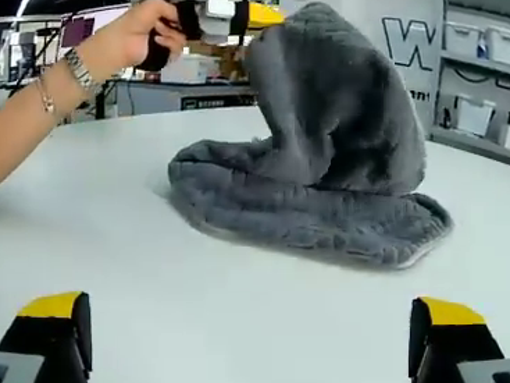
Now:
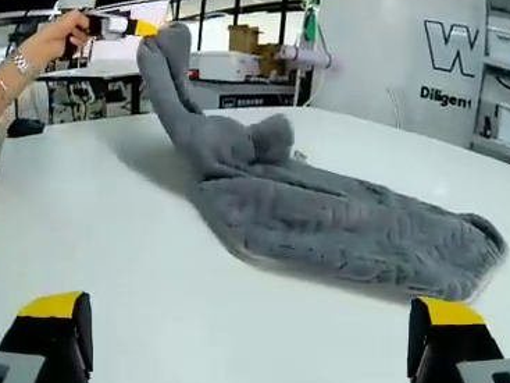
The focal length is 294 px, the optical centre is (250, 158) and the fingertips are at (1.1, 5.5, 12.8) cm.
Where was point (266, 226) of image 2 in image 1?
[224, 207]
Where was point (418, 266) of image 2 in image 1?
[357, 235]
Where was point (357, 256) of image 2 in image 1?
[300, 226]
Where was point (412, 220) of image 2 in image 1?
[356, 200]
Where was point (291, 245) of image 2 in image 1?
[244, 219]
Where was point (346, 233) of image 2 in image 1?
[296, 212]
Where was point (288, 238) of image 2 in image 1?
[242, 215]
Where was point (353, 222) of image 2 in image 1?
[301, 201]
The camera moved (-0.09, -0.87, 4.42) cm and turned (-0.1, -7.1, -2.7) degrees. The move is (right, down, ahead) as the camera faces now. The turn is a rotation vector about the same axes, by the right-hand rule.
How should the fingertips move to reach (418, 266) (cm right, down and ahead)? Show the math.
Match in image 1: (357, 235)
Lens distortion: too large to triangulate
Depth by eye: about 21.3 cm
Right of the camera: about 14.7 cm
Down from the camera: about 9.4 cm
From the fingertips = (right, down, depth) - fingertips = (14.7, 9.4, 21.3) - (1.1, 5.5, 12.8) = (13.6, 3.9, 8.5) cm
Between the fingers? no
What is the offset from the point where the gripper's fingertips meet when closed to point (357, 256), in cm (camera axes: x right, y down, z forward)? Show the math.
Match in image 1: (300, 226)
Lens distortion: too large to triangulate
Depth by eye: about 23.6 cm
Right of the camera: about 9.4 cm
Down from the camera: about 8.7 cm
From the fingertips = (right, down, depth) - fingertips = (9.4, 8.7, 23.6) - (1.1, 5.5, 12.8) = (8.3, 3.2, 10.8) cm
Between the fingers? no
